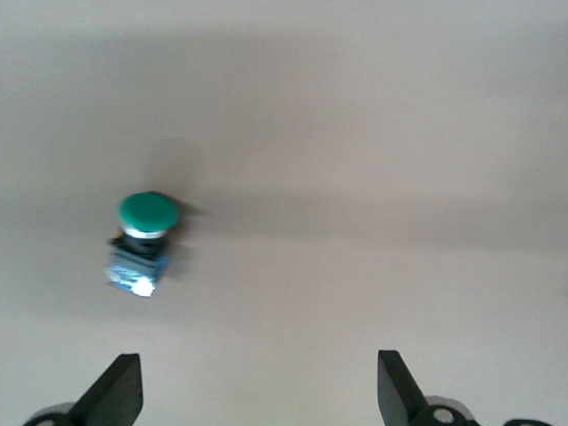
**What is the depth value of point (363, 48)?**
about 9.0 in

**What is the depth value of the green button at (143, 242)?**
about 11.2 in

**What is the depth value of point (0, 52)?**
about 10.1 in

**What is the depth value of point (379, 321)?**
about 12.9 in

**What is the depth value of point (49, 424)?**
about 4.1 in

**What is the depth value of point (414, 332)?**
about 13.0 in

